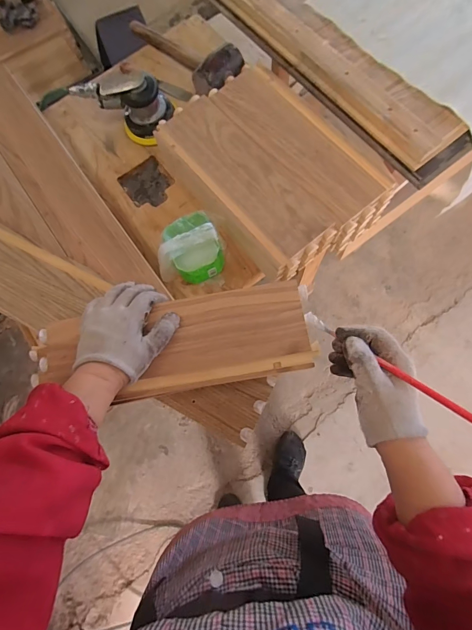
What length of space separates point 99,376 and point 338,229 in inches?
15.99

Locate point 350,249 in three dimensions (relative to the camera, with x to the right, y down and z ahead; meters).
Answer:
(0.463, -0.265, 1.372)

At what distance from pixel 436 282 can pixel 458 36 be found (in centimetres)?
98.7

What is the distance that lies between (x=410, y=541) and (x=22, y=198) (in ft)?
2.33

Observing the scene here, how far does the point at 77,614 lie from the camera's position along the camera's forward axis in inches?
46.87

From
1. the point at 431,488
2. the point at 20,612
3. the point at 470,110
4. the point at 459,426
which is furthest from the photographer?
the point at 459,426

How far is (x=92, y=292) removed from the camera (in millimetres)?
481

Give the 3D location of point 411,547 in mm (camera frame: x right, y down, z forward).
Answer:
(151, 200, 290)

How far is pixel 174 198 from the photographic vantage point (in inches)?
26.03

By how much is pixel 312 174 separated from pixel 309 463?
1.07 meters

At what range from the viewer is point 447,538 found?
27.5 cm

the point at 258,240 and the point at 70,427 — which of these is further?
the point at 258,240

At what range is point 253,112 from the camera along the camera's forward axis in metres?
0.59

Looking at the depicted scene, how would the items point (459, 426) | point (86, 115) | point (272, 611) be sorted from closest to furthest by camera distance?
1. point (272, 611)
2. point (86, 115)
3. point (459, 426)

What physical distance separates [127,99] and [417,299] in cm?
129.8

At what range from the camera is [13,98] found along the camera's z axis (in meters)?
0.63

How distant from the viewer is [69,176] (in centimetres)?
58.4

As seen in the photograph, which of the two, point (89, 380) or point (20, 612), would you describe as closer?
point (20, 612)

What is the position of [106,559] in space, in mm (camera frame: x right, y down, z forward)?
(-474, 894, 1236)

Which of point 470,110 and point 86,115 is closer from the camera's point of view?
point 470,110

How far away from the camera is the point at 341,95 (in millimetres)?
640

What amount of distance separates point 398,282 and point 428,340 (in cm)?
26.9

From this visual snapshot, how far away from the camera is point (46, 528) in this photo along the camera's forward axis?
0.26 m
